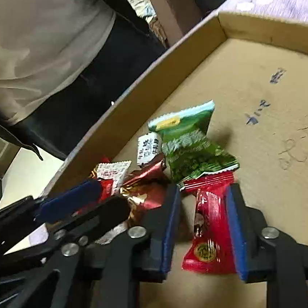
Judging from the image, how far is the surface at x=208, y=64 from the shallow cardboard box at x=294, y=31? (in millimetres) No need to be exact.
Around 105 millimetres.
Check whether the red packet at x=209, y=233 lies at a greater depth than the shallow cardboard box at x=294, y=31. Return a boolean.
False
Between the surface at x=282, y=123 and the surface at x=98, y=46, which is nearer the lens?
The surface at x=282, y=123.
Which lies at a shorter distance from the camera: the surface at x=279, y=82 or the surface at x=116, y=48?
The surface at x=279, y=82.
